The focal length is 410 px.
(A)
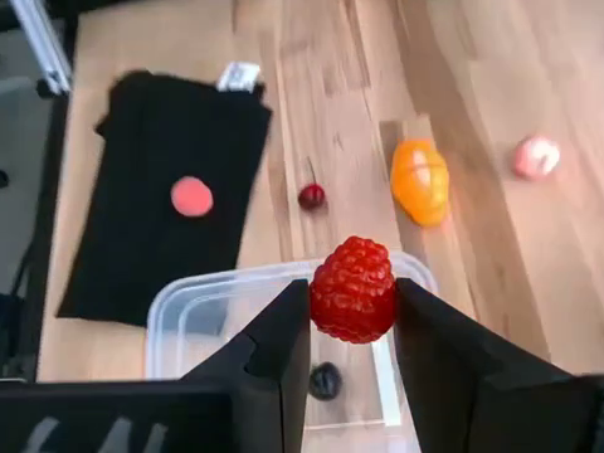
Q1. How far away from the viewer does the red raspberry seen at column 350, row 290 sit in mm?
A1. 100 mm

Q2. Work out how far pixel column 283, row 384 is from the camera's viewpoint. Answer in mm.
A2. 63 mm

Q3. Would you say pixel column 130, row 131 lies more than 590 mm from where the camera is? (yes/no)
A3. No

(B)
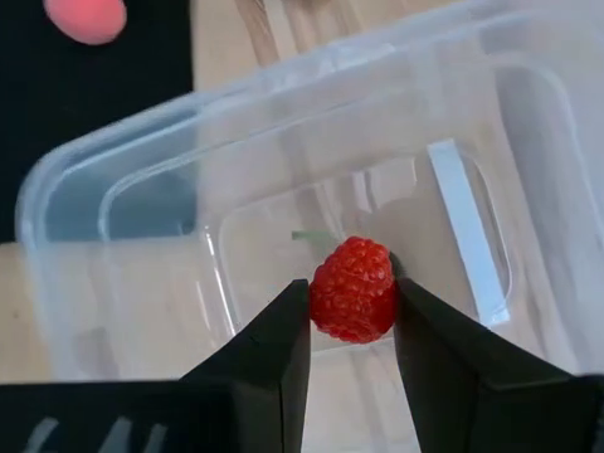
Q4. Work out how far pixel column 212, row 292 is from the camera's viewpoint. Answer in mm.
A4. 208 mm

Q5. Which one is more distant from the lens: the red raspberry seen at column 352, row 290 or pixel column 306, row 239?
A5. Pixel column 306, row 239

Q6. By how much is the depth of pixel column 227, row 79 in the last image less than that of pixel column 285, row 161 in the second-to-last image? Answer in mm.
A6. 171 mm

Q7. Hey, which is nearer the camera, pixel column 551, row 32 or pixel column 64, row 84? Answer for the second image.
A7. Pixel column 551, row 32

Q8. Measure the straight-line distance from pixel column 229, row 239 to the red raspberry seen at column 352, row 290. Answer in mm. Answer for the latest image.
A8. 116 mm

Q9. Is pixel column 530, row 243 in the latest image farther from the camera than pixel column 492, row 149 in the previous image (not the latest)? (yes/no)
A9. No

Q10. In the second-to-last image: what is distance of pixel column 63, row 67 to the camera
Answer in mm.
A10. 458 mm

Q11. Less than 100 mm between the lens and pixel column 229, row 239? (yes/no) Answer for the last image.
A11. No

